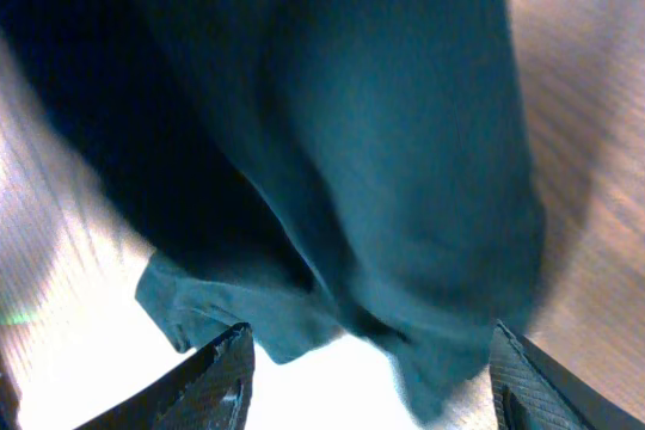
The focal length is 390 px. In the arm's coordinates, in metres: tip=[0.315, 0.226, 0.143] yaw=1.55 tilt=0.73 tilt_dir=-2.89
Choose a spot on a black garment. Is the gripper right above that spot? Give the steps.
Black garment: pixel (354, 221)
Spot straight below the gripper: (432, 334)
Offset right in the image ≈ -0.050 m
Offset up in the image ≈ 0.073 m
Image right, in the arm's axes = (cos(yaw), sin(yaw)) = (cos(1.55), sin(1.55)) = (0.021, 1.000)
Image up, in the arm's axes = (-sin(yaw), cos(yaw)) = (-1.000, 0.021)
Move = offset right × image right + offset up × image up = -0.050 × (0.021, 1.000) + 0.073 × (-1.000, 0.021) = (-0.074, -0.048) m
Goal = tip + move = (0.315, 0.226) + (-0.074, -0.048) = (0.241, 0.178) m
Length of the move = √((-0.074)² + (-0.048)²) = 0.088 m
Lined up (within 0.02 m)? 0.088 ≥ 0.02, so no
